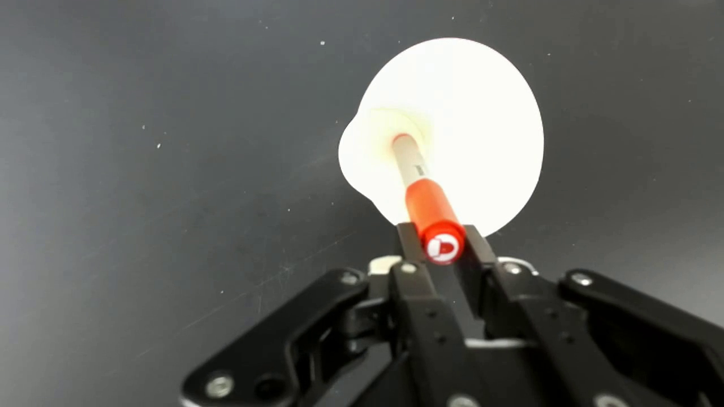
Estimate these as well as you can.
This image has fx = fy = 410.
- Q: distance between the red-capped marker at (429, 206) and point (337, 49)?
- 6.3 inches
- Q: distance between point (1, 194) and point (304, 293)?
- 8.2 inches
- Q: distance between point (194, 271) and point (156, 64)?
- 4.9 inches
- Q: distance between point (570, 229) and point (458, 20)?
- 7.4 inches
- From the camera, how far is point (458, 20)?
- 11.9 inches
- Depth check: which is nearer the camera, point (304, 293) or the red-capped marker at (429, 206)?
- Point (304, 293)
